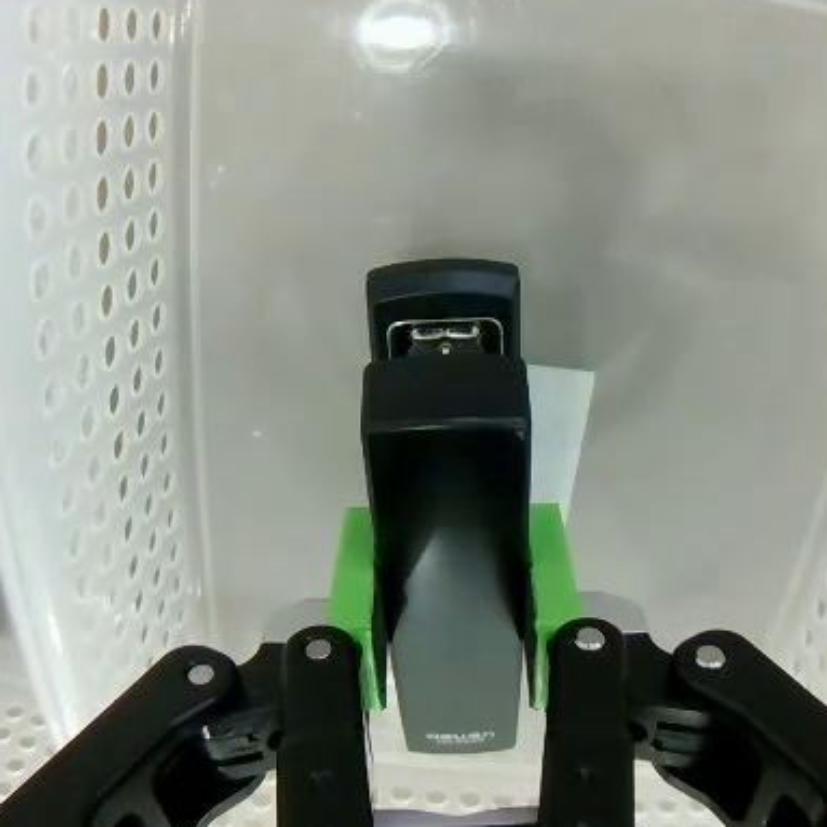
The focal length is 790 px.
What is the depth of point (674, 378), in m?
0.197
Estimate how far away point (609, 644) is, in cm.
10.5
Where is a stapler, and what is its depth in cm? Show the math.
Location: (443, 517)
Edge pixels: (370, 508), (529, 503)
Size in the image = √((529 − 370)² + (508 − 503)²) = 159 px
True size ≈ 2.5 cm
Depth = focal length × true size / size in the image = 790 × 2.5 / 159 = 12.4 cm
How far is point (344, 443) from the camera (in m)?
0.209
